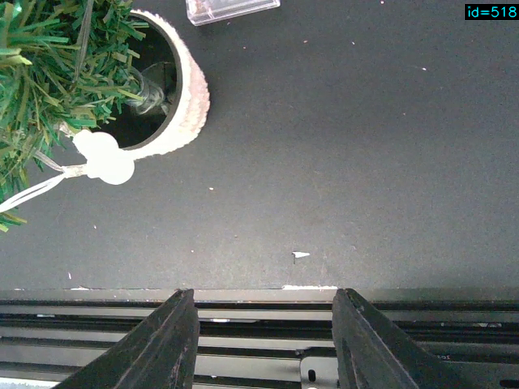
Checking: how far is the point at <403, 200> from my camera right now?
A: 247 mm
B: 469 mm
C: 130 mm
A
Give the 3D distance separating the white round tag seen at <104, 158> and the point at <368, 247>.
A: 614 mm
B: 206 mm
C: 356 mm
B
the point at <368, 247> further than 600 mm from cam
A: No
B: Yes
A
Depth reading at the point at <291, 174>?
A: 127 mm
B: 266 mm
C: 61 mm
B
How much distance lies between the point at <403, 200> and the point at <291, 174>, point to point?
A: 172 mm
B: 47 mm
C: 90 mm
C
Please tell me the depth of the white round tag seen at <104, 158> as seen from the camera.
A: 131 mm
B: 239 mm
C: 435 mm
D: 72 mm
A
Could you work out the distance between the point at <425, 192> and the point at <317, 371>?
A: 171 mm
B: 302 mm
A
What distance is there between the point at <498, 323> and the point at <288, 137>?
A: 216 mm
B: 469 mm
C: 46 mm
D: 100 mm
A
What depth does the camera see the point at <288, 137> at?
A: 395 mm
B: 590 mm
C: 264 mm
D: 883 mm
C
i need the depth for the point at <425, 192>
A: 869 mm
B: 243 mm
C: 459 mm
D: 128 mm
B
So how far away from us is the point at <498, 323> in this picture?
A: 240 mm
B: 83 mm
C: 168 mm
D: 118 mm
A
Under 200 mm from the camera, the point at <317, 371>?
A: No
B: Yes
A
